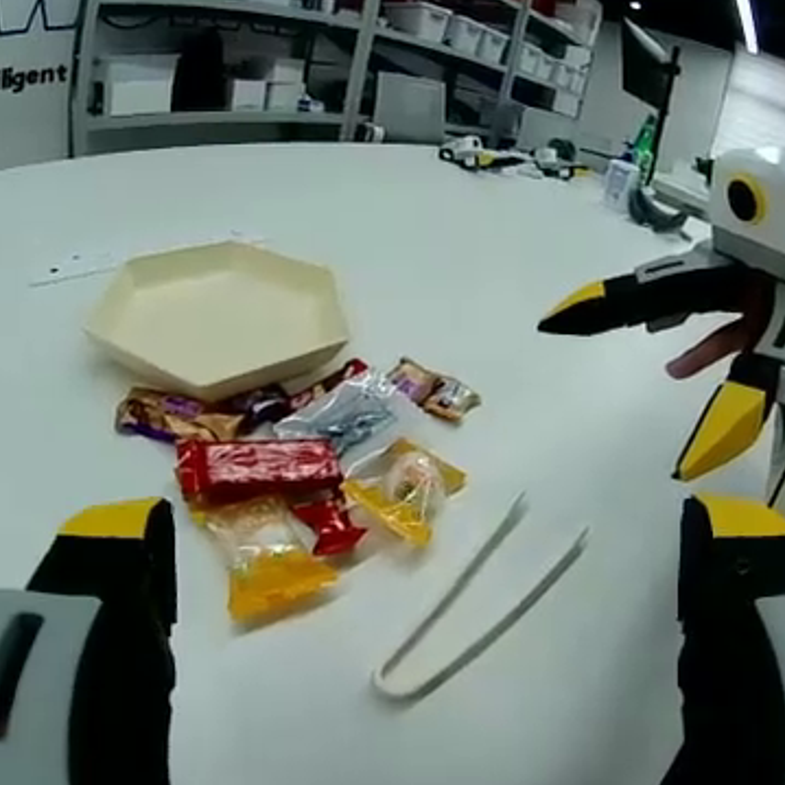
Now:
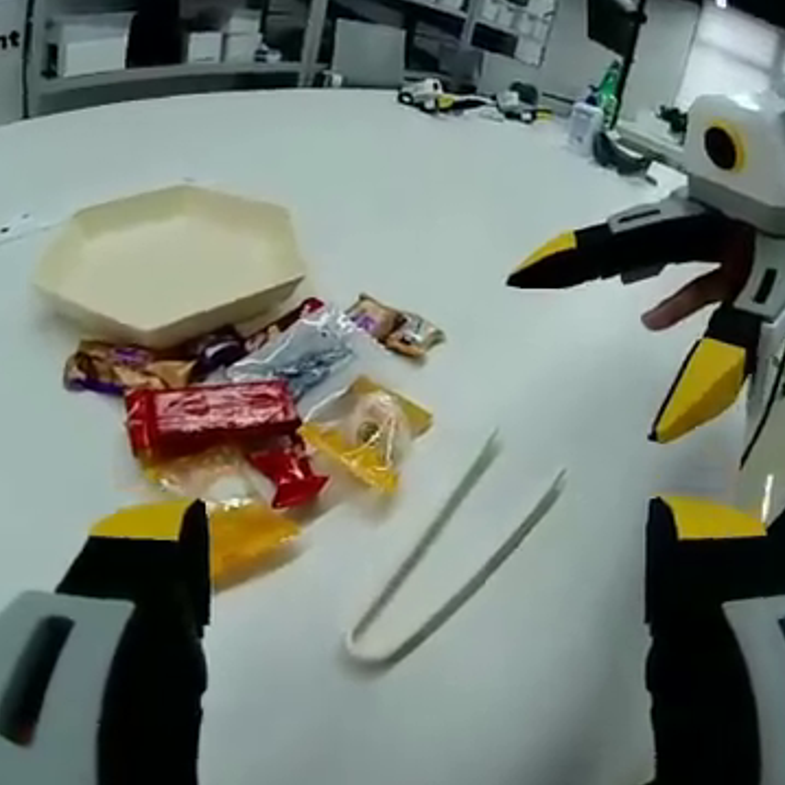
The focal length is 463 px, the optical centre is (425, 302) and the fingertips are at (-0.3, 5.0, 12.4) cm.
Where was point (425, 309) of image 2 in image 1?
[461, 373]
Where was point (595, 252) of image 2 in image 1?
[622, 300]
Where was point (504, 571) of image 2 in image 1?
[528, 618]
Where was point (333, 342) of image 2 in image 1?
[374, 404]
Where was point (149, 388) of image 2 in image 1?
[200, 438]
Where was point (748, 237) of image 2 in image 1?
[769, 286]
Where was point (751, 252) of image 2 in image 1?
[771, 301]
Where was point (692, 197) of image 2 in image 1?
[716, 249]
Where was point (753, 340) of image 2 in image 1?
[772, 382]
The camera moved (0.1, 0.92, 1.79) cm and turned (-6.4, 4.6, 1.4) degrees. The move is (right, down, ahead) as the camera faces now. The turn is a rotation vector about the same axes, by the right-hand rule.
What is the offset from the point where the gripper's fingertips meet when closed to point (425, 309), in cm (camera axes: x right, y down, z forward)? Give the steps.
Match in image 1: (461, 373)
Lens distortion: too large to triangulate
Depth by eye ≈ 35.7 cm
Right of the camera = (x − centre x) × depth / focal length = (425 − 425) × 35.7 / 463 = 0.0 cm
Down from the camera = (y − centre y) × depth / focal length = (309 − 302) × 35.7 / 463 = 0.5 cm
Offset = (right, down, depth) − fingertips = (0.0, 0.5, 35.7) − (-0.3, 5.0, 12.4) = (0.3, -4.5, 23.3) cm
Between the fingers? no
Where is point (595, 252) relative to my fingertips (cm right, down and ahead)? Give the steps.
Match in image 1: (622, 300)
Lens distortion: too large to triangulate
Depth by eye ≈ 22.6 cm
Right of the camera ≈ 8.8 cm
Down from the camera ≈ -2.6 cm
Offset = (right, down, depth) − fingertips = (8.8, -2.6, 22.6) − (-0.3, 5.0, 12.4) = (9.1, -7.6, 10.2) cm
Between the fingers? no
